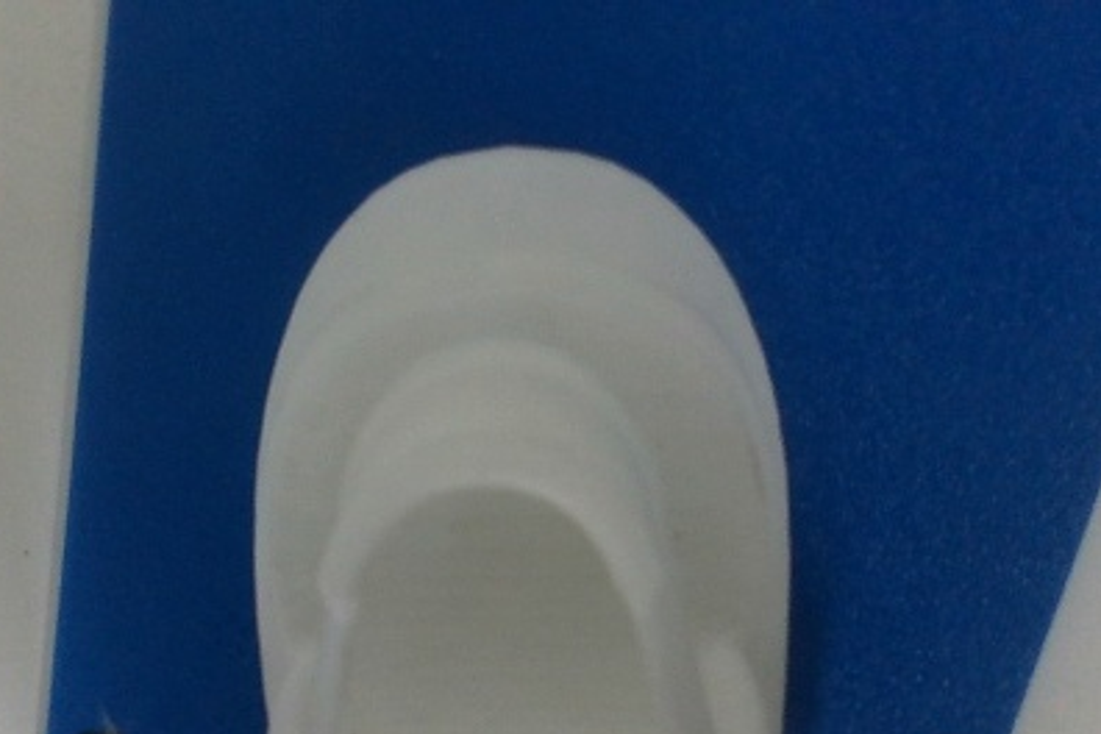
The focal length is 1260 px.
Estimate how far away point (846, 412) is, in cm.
14.9
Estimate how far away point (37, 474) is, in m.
0.156
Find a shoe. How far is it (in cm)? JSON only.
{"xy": [521, 537], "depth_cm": 14.0}
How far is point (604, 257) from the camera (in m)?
0.141
